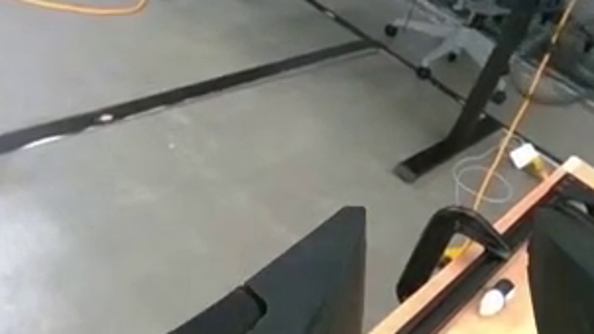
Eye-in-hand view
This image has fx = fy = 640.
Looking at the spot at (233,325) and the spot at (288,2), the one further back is the spot at (288,2).
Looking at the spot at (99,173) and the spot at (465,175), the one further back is the spot at (465,175).
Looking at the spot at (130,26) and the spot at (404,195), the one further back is the spot at (130,26).
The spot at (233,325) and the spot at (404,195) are 2.09 meters apart.
